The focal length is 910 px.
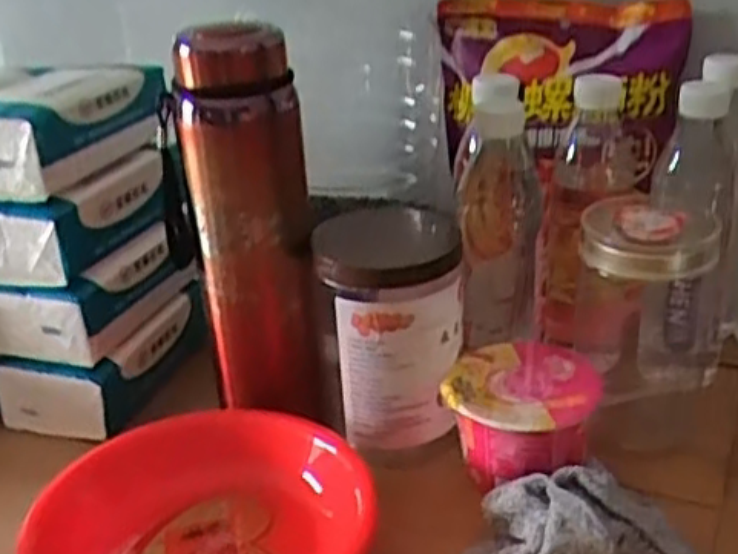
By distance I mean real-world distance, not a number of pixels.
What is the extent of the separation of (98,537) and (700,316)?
45.6 cm

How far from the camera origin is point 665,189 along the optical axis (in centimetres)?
60.0

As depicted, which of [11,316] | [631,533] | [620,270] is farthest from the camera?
[11,316]

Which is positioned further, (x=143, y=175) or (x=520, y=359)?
(x=143, y=175)

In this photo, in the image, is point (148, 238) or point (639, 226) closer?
point (639, 226)

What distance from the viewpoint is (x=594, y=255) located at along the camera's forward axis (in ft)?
1.858

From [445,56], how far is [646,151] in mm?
175

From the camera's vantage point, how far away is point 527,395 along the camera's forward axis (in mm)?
565

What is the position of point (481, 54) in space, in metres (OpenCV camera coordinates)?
(0.087, -0.172, 0.705)

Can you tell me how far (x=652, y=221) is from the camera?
56.8cm

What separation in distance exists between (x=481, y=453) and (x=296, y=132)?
0.749 feet

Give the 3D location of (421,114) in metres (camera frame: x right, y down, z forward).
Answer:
(0.044, -0.136, 0.763)

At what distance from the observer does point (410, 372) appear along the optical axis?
578mm

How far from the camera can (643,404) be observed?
62.4cm

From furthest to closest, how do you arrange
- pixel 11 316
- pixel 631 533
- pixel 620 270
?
1. pixel 11 316
2. pixel 620 270
3. pixel 631 533

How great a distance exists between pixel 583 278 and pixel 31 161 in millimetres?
380

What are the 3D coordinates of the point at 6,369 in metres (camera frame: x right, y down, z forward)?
(-0.252, 0.064, 0.650)

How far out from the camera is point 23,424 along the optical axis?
0.670m

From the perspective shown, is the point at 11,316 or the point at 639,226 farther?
the point at 11,316

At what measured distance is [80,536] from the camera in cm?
51.0

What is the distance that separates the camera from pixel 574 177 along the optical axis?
653mm

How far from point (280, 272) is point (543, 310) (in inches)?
9.37

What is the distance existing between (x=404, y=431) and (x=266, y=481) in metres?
0.096
